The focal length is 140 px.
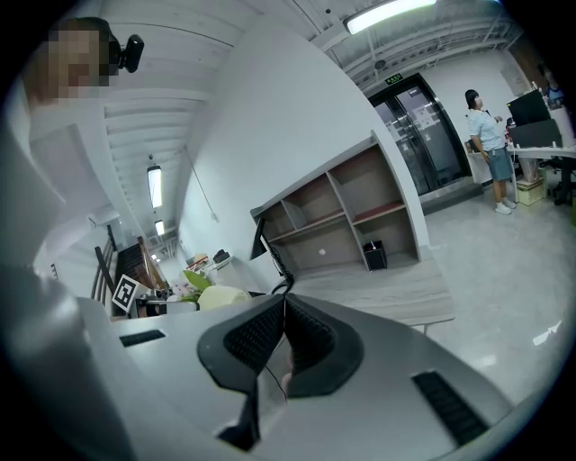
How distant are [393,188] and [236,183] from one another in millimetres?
1251

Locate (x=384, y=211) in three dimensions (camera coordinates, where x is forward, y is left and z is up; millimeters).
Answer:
(513, -417, 75)

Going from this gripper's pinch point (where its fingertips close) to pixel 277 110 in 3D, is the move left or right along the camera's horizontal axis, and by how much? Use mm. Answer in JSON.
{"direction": "left", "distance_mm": 62}

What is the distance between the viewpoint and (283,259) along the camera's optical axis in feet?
3.391

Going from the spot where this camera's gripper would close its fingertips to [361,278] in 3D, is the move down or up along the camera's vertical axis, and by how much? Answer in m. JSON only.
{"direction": "down", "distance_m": 0.202}

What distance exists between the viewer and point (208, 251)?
8.390ft

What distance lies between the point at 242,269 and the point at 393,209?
189.7 centimetres

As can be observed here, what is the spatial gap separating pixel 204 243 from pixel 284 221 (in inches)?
89.77

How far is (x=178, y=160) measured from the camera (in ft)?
6.236

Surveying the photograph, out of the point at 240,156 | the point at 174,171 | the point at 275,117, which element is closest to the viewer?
the point at 275,117

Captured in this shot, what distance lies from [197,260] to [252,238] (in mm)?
1766

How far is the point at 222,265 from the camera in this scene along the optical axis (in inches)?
55.74

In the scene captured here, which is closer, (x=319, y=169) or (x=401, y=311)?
(x=401, y=311)

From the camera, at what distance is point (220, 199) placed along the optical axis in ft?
4.964

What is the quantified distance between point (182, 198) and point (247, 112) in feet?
8.597

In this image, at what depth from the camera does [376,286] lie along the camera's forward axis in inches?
20.05

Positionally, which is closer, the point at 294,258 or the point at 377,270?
the point at 377,270

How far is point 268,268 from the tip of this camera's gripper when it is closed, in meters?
1.431

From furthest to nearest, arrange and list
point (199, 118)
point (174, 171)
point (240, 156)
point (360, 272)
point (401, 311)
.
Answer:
1. point (174, 171)
2. point (199, 118)
3. point (240, 156)
4. point (360, 272)
5. point (401, 311)

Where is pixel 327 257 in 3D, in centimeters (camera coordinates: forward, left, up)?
(91.8, -27.3, -20.7)

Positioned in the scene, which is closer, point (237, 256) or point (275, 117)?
point (275, 117)

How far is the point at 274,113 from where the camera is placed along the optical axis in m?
0.754

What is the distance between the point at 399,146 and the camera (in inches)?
19.71

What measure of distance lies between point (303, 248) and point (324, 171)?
23.30 inches

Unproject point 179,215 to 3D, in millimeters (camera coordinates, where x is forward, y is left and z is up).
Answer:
(3169, 3003, 355)

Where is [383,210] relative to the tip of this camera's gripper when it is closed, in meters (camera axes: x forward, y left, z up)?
(0.428, -0.437, 0.135)

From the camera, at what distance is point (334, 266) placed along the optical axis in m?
0.876
